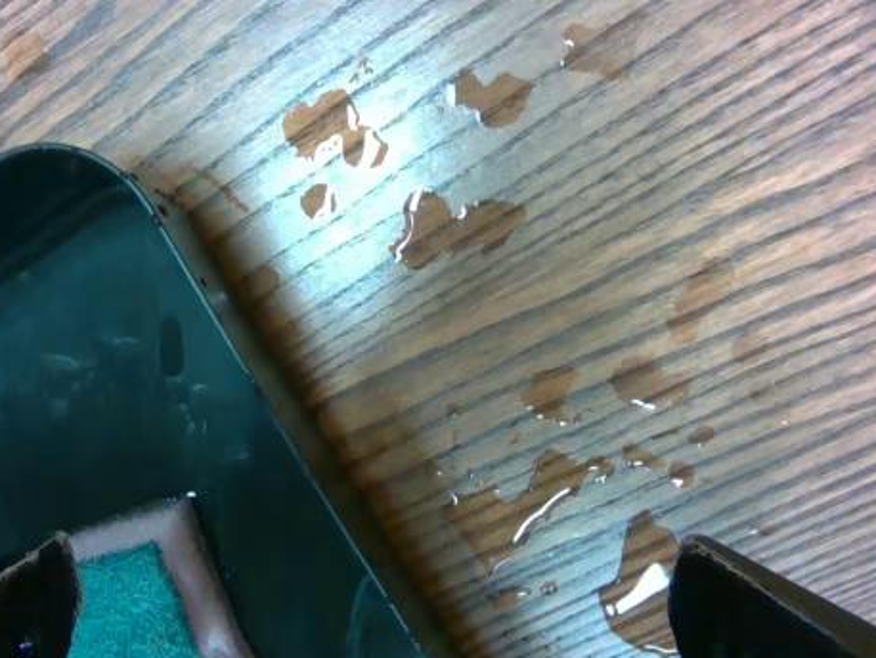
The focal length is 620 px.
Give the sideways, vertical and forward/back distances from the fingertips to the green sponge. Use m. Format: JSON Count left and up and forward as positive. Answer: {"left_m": 0.061, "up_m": -0.064, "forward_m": 0.039}
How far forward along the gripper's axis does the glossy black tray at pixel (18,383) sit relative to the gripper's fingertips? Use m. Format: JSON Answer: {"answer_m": 0.085}
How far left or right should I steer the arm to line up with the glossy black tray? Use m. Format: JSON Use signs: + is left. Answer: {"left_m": 0.103}
